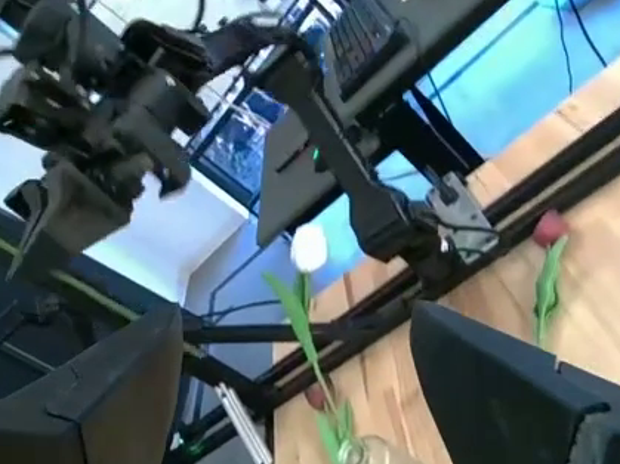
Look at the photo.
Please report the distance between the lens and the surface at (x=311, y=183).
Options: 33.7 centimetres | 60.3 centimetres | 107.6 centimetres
107.6 centimetres
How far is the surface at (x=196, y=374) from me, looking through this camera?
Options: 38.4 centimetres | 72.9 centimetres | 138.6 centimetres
72.9 centimetres
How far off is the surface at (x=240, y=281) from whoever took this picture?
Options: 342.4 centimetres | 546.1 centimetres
342.4 centimetres
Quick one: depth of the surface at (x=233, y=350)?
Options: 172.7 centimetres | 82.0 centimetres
82.0 centimetres
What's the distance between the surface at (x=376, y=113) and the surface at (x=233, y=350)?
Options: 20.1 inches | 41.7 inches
20.1 inches
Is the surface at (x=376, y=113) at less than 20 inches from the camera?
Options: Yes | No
No
